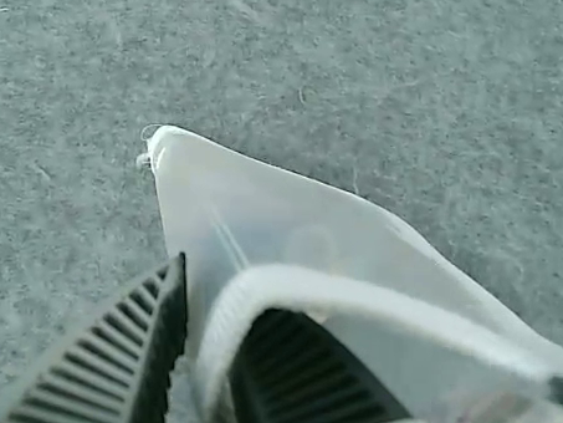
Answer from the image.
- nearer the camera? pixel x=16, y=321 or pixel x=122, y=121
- Pixel x=16, y=321.
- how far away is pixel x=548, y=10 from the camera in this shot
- 37.8 centimetres.
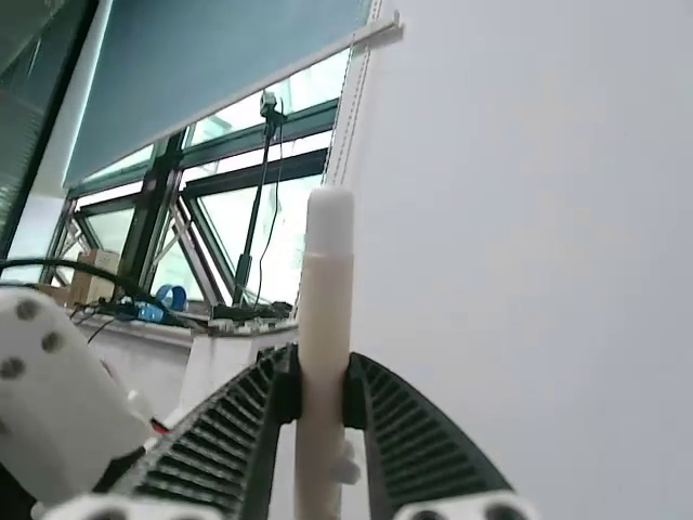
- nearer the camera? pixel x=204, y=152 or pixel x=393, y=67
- Pixel x=393, y=67.
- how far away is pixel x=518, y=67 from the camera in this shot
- 59.3 centimetres.
